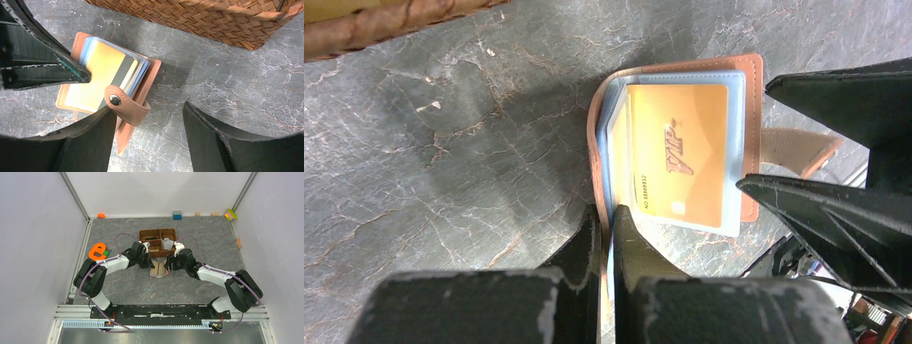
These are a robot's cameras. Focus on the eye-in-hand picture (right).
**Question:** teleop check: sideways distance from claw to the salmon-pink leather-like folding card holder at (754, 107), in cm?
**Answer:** For the salmon-pink leather-like folding card holder at (754, 107): 6.8 centimetres right.

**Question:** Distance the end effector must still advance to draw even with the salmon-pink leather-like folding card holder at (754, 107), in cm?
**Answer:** About 3.3 centimetres.

